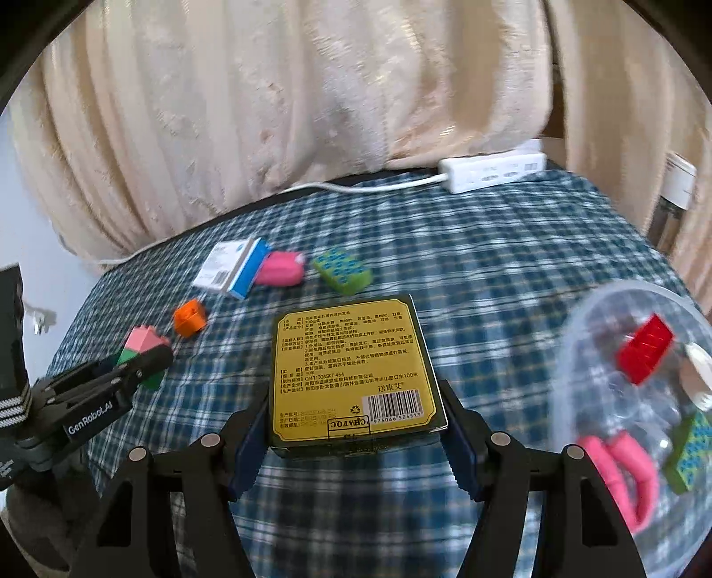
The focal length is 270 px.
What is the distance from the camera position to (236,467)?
0.06 m

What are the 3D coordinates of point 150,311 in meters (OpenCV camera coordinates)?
(-0.308, -0.001, 0.321)

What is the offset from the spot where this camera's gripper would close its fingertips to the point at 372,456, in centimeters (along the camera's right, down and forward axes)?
(0.7, 4.9, 1.8)

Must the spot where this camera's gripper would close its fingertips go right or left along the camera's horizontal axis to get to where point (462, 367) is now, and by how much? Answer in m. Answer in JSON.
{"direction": "right", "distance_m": 0.069}

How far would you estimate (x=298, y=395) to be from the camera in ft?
0.32

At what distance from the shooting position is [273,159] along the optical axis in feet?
1.32

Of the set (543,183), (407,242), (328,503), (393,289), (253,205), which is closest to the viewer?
(328,503)

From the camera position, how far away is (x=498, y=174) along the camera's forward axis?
319 millimetres

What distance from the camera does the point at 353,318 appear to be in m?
0.12

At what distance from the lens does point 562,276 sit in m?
0.20

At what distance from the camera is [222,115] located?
330 millimetres

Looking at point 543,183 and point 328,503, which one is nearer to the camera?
point 328,503

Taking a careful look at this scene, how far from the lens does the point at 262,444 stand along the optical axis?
85mm

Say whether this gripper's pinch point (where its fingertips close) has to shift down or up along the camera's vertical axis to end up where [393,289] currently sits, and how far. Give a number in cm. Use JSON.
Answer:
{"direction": "up", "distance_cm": 5.7}

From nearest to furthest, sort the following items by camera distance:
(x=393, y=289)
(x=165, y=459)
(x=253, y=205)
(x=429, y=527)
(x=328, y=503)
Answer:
(x=165, y=459)
(x=429, y=527)
(x=328, y=503)
(x=393, y=289)
(x=253, y=205)

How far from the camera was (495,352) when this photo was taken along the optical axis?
172 mm

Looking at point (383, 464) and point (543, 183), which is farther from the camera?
point (543, 183)

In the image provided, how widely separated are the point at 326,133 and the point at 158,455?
1.355 feet

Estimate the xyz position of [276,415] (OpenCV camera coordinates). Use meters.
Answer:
(-0.030, 0.038, 0.093)

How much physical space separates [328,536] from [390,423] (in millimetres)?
98

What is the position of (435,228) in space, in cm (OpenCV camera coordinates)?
(8.5, -9.3, 28.4)

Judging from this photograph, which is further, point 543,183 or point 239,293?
point 543,183

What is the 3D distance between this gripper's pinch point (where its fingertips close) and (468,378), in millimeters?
80

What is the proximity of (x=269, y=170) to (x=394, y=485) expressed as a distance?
19.22 inches

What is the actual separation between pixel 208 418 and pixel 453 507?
18.8cm

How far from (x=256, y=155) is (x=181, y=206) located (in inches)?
8.29

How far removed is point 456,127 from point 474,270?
258 mm
